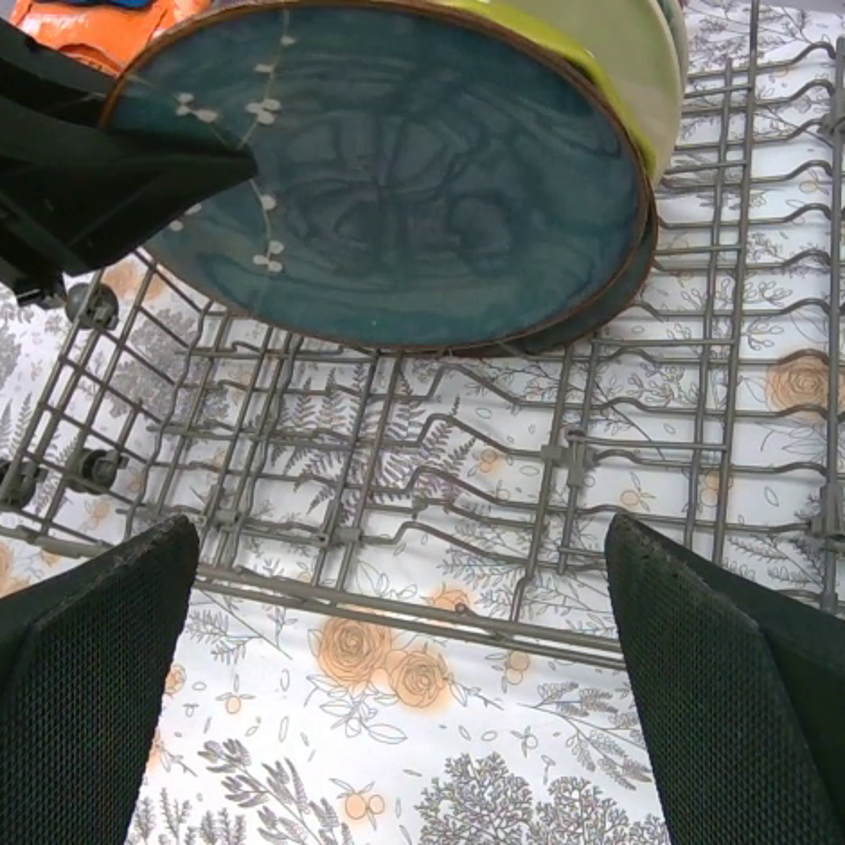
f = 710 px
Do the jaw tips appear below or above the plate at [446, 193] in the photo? In the photo, the jaw tips are below the plate at [446, 193].
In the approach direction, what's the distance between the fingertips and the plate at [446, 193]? Something like 174 mm.
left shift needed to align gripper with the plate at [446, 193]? No
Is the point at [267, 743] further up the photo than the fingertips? No.
